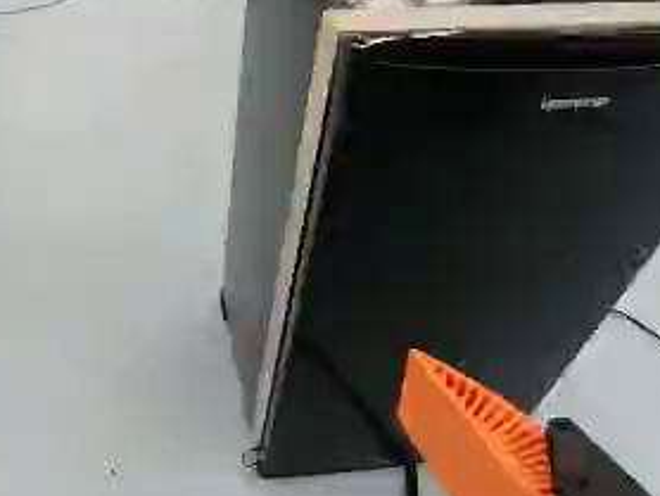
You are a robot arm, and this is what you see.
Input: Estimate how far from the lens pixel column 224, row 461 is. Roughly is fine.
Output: 101 cm.
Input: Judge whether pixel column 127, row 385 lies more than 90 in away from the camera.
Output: No.
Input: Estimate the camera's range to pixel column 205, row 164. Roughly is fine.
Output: 169 cm.
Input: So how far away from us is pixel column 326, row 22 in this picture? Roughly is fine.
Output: 55 cm.
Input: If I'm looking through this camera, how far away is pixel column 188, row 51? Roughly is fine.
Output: 229 cm.
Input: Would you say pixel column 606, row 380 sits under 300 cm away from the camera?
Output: Yes.
